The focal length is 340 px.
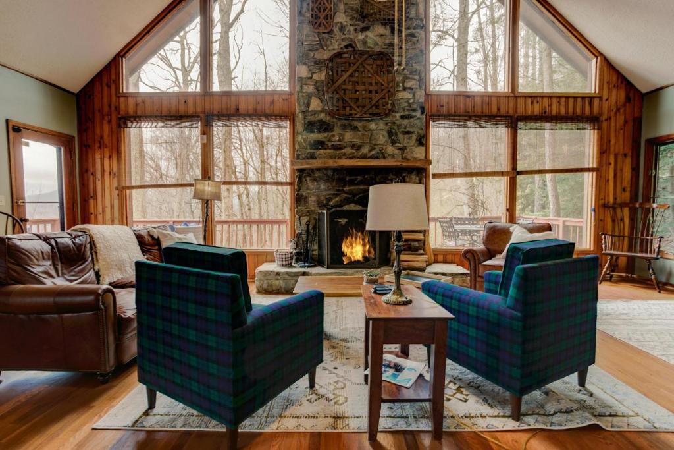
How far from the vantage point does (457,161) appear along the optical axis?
16.0 feet

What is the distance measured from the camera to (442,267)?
14.9ft

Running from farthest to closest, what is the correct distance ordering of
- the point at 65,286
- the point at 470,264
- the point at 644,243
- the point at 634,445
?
the point at 644,243 → the point at 470,264 → the point at 65,286 → the point at 634,445

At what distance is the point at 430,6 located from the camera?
191 inches

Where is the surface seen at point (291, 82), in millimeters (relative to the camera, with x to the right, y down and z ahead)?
(-643, -2029, 4828)

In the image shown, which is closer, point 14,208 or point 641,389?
point 641,389

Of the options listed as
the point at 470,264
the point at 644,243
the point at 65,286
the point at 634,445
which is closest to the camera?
the point at 634,445

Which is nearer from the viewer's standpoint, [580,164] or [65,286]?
[65,286]

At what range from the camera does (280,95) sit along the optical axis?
4.81 metres

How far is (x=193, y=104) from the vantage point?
4.84m

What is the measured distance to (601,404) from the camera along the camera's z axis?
1.87 m

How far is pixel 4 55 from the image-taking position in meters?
3.73

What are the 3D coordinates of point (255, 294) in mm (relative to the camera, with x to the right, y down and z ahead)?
(-1001, 852, 4133)

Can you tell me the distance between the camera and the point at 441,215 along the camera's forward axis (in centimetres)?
493

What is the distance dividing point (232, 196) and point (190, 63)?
202 cm

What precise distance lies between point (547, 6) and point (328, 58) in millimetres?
3265

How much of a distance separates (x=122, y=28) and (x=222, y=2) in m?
1.39

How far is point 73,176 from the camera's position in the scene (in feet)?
15.7

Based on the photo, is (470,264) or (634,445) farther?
(470,264)

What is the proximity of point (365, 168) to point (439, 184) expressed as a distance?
1.17 m

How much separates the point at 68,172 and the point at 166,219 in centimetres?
140

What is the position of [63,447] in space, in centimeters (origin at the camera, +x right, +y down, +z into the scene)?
(-125, 101, 155)

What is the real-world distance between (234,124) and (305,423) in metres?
4.18
